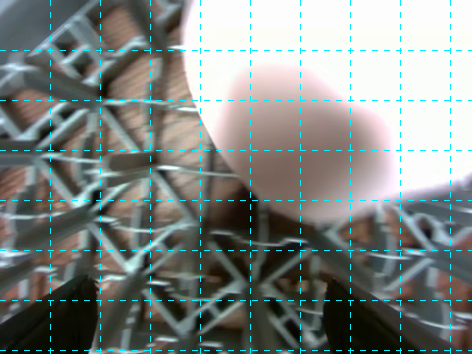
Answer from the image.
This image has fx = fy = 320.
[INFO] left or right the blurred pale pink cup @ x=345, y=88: Right.
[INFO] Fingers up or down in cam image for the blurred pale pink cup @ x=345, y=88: Up.
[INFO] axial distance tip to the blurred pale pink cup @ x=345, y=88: 52 mm.
